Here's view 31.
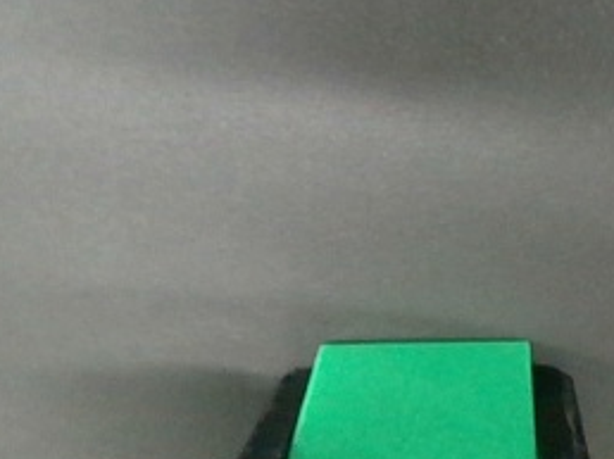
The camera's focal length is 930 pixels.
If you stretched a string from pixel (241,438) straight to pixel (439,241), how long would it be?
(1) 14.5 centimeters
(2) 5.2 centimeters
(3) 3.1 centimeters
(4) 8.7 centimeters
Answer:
2
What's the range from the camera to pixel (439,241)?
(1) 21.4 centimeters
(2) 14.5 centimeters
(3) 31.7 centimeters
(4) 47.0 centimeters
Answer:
2
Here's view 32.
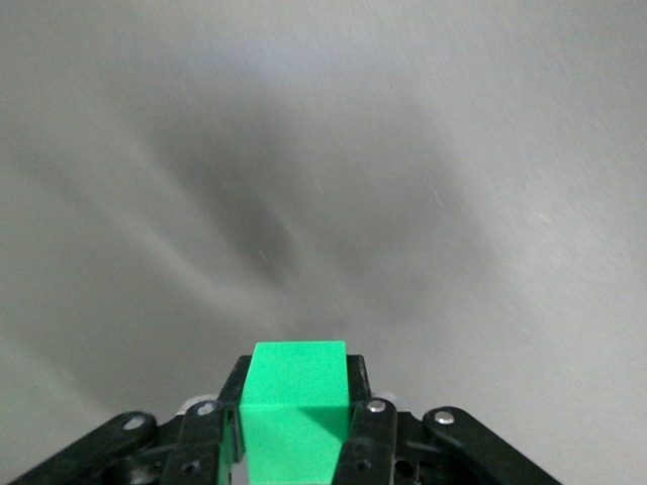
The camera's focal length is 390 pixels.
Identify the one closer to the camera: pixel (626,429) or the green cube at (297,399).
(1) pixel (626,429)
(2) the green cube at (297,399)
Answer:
2
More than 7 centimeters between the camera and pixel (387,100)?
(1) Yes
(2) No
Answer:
1
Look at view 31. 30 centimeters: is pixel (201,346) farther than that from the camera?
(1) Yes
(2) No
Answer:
2
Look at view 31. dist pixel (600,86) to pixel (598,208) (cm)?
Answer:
2.0 centimeters
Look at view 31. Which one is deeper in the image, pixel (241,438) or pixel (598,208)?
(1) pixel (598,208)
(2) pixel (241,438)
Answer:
2
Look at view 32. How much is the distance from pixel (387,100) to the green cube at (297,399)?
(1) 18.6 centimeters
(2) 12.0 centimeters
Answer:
2
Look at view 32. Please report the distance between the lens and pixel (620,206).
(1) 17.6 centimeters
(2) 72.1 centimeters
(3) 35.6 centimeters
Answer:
1
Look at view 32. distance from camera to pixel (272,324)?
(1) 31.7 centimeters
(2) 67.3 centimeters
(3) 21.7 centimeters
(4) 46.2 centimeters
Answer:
3
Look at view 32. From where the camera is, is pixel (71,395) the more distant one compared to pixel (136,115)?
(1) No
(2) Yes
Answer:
2
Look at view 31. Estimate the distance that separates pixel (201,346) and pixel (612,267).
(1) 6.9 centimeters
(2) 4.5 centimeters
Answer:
1
